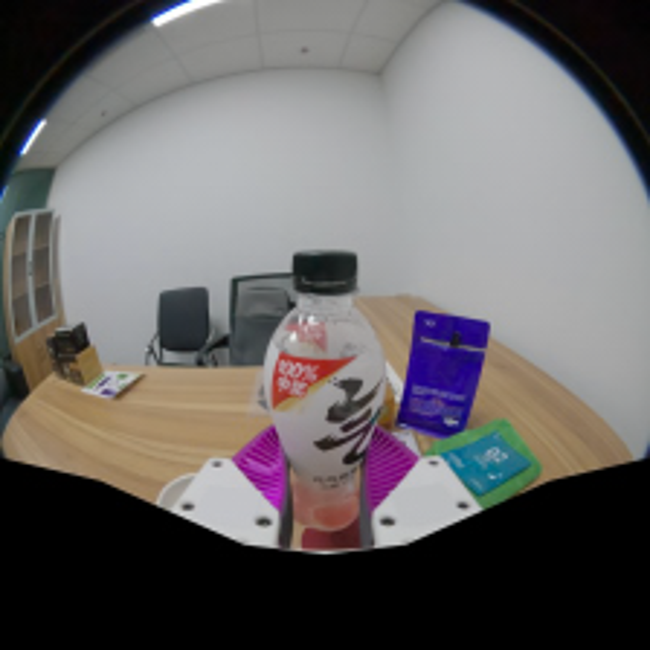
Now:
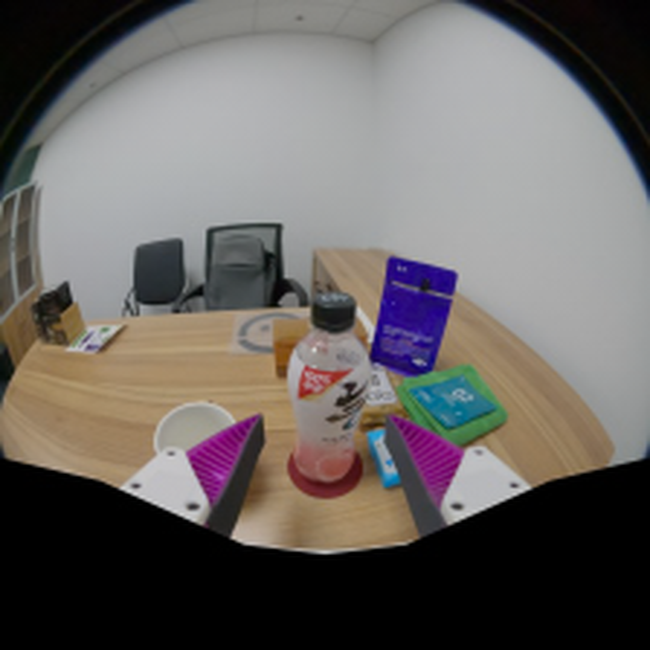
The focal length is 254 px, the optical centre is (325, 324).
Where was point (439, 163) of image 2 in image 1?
[460, 200]
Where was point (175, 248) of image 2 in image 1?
[200, 296]
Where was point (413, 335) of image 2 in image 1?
[444, 393]
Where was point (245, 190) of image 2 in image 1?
[268, 239]
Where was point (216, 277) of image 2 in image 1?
[240, 328]
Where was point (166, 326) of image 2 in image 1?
[185, 380]
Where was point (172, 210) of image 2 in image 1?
[196, 258]
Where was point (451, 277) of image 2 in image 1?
[483, 328]
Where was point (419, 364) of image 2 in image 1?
[450, 424]
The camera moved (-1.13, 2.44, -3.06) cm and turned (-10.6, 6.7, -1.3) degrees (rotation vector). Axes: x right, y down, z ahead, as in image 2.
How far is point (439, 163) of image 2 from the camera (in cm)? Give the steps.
In image 1: (460, 200)
Lens distortion: too large to triangulate
Depth by eye: about 84.7 cm
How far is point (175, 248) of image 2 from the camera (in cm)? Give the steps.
In image 1: (200, 296)
Lens distortion: too large to triangulate
Depth by eye: about 123.4 cm
